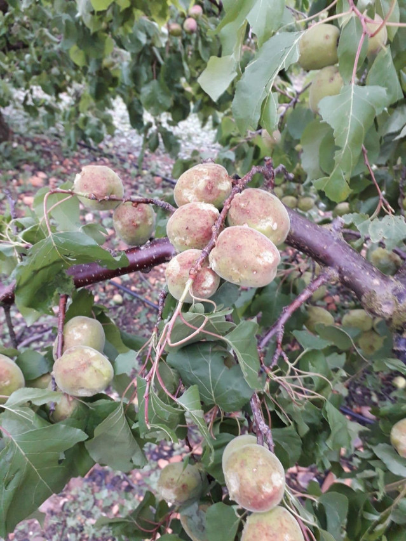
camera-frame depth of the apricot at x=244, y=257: 12.7 inches
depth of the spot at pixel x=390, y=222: 16.3 inches
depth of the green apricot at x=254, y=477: 12.6 inches
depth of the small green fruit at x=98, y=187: 16.6 inches
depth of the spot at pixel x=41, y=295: 16.7 inches
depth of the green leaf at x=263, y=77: 15.0 inches
